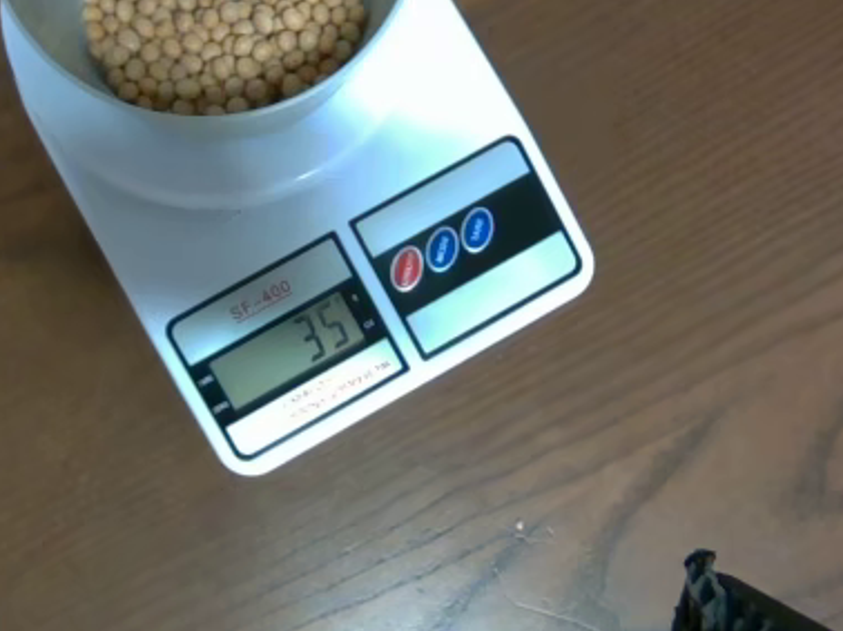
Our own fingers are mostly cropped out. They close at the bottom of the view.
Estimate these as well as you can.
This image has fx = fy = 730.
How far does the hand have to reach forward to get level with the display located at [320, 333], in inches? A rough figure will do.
About 6 inches along the axis.
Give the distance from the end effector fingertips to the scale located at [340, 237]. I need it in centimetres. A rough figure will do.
Something like 17 centimetres.
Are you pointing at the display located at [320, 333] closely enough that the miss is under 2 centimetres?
no
